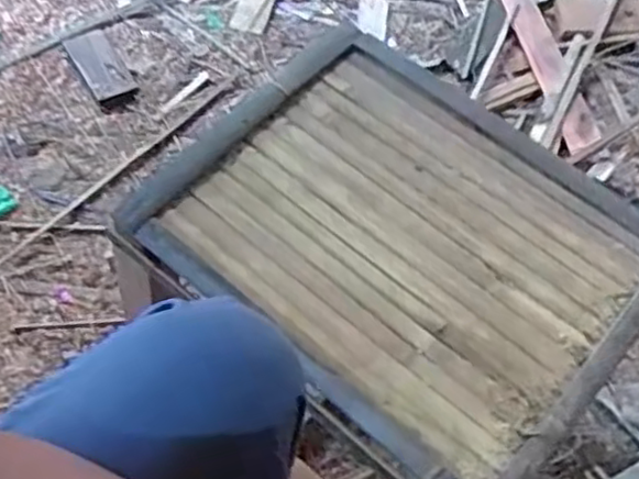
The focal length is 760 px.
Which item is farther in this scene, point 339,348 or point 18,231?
point 18,231

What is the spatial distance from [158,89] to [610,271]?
74.1 cm

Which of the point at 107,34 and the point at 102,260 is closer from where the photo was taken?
the point at 102,260

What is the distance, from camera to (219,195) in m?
0.660

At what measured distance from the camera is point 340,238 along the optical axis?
26.12 inches

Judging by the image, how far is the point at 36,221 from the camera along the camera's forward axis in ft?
3.370

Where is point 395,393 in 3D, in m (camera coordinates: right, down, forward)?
(0.060, 0.122, 0.603)

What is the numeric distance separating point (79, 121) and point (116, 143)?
6.8cm

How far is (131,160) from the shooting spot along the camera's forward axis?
107.5cm

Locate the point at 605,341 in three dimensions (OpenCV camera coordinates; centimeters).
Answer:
(23.7, 8.4, 64.0)

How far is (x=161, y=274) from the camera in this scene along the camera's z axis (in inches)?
24.99

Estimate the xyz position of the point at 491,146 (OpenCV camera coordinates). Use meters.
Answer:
(0.164, -0.089, 0.734)

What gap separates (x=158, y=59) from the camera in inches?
46.62

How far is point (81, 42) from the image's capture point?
46.12 inches

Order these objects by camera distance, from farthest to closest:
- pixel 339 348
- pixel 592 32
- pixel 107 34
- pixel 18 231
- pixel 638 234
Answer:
pixel 592 32 → pixel 107 34 → pixel 18 231 → pixel 638 234 → pixel 339 348

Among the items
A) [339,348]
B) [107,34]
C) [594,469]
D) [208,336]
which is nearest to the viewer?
[208,336]

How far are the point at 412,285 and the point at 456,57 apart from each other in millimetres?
720

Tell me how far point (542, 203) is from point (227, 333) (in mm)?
395

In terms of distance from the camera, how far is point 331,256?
25.73 inches

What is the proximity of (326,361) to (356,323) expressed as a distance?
0.044m

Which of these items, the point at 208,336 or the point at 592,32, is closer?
the point at 208,336

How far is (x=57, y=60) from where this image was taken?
1.144 metres

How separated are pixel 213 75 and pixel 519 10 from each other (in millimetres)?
552
